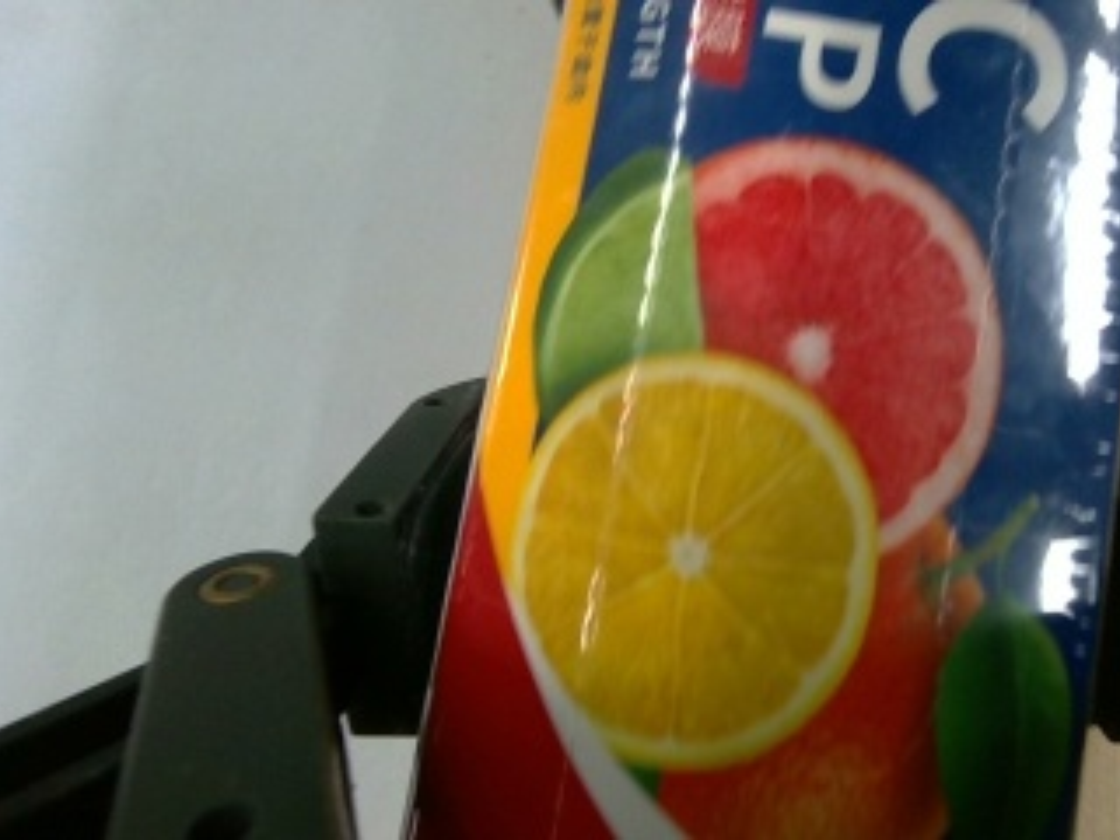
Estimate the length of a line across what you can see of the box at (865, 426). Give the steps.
Physical span ≈ 5.4 cm
Endpoints: (493, 386), (1116, 454)
Span in pixels = √((1116 − 493)² + (454 − 386)²) = 627 px
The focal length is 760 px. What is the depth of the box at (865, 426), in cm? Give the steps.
Depth = focal length × physical span / span in pixels = 760 × 5.4 / 627 = 6.5 cm
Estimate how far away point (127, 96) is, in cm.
16.7
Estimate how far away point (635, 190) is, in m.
0.07
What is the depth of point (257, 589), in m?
0.07
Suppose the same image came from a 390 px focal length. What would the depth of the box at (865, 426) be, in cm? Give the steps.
Depth = focal length × physical span / span in pixels = 390 × 5.4 / 627 = 3.4 cm
